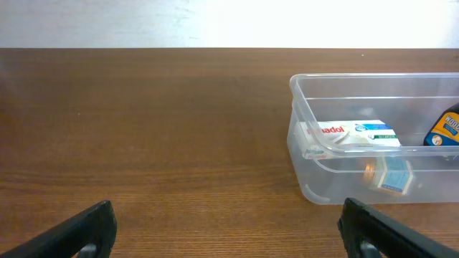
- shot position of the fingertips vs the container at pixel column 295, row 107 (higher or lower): lower
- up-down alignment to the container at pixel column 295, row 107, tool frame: down 2.1 centimetres
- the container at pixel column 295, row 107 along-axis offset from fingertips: 17.4 centimetres
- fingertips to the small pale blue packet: 21.1 centimetres
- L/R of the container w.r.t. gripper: right
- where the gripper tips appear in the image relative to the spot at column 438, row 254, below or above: above
